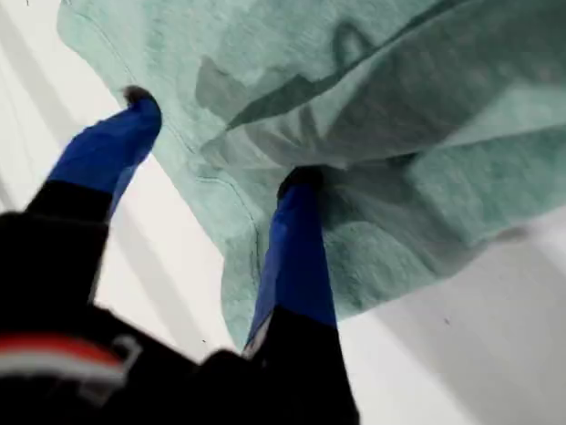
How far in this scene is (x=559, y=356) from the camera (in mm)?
117

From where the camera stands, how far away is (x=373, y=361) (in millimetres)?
162

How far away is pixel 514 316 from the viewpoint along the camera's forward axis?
0.400 feet

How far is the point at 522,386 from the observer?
0.128 m

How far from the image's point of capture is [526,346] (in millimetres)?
122

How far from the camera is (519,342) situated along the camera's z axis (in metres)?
0.123

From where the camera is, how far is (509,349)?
4.96 inches

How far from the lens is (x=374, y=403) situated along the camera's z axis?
0.169 metres

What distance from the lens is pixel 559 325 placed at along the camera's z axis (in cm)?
11.4
